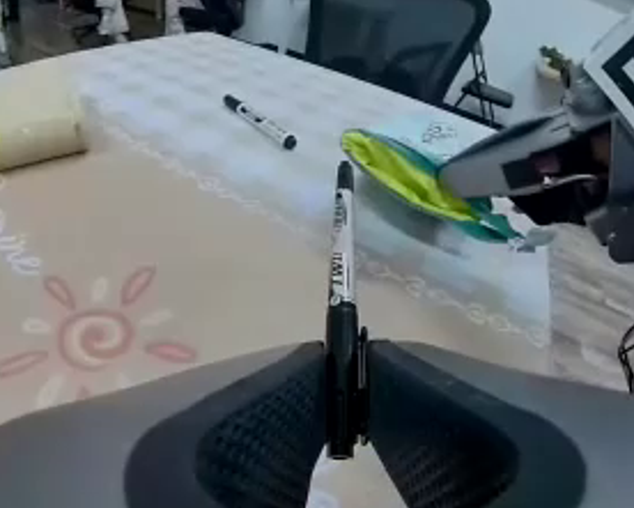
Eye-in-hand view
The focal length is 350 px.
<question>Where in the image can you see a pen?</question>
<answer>338,295</answer>
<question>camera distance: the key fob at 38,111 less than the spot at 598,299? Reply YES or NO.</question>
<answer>The camera can't see the key fob from here.</answer>
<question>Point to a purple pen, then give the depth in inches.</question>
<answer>I don't see the purple pen anywhere in the frame.</answer>
